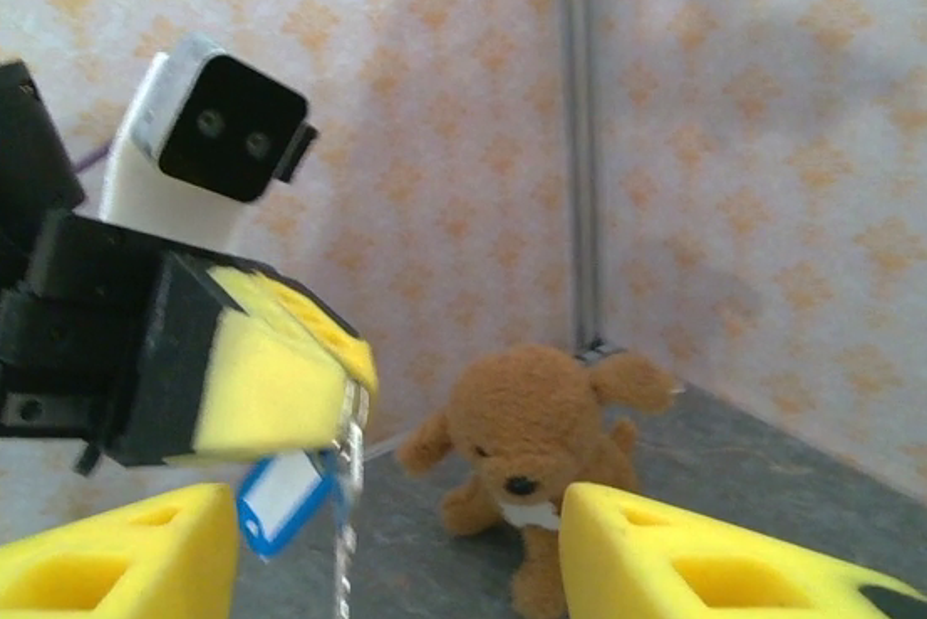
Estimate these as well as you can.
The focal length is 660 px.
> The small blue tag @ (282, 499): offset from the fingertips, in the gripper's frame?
3.1cm left, then 5.7cm down, then 6.0cm forward
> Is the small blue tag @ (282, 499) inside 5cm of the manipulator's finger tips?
no
